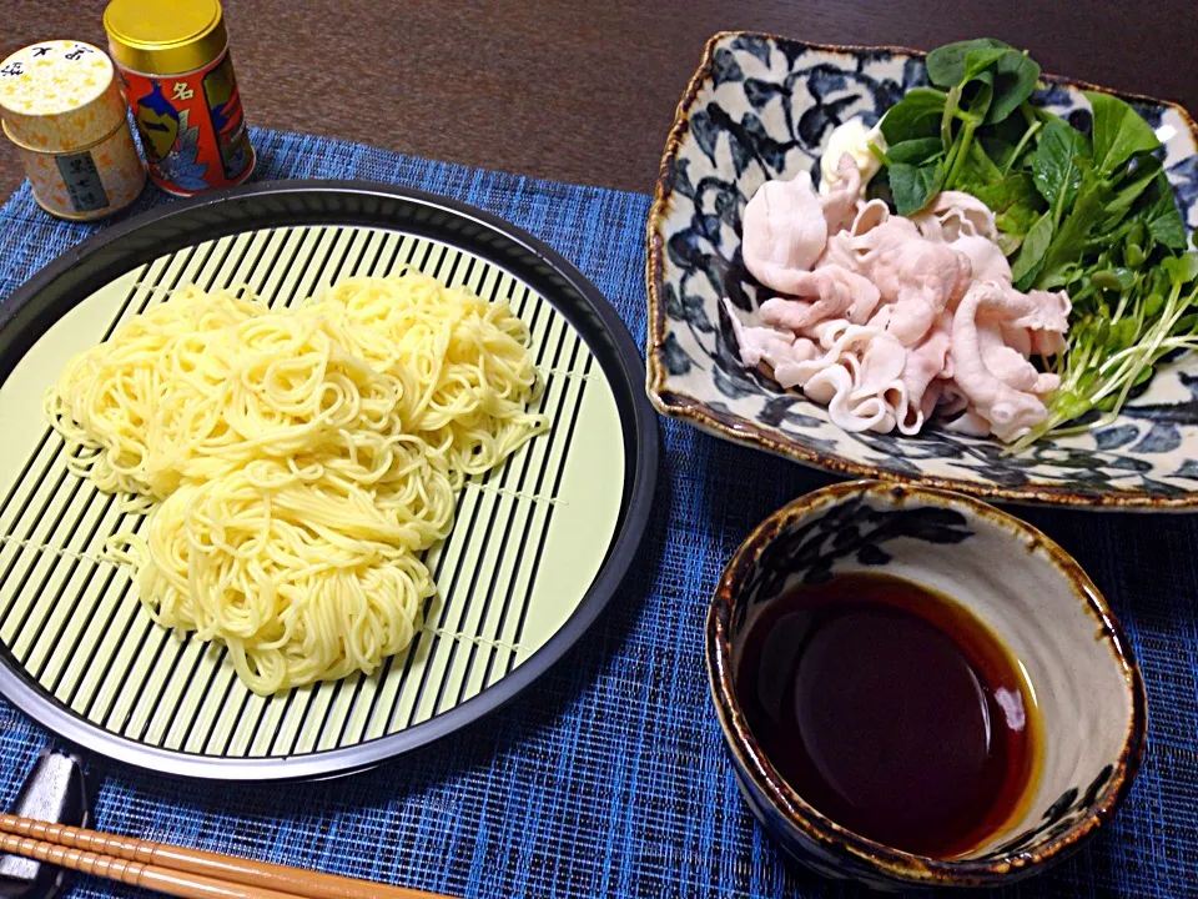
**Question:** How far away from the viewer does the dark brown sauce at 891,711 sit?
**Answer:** I'd say 37.9 cm.

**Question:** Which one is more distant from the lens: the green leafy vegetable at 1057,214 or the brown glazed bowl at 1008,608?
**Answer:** I'd go with the green leafy vegetable.

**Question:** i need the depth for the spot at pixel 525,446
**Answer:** Estimated at 46.7 cm.

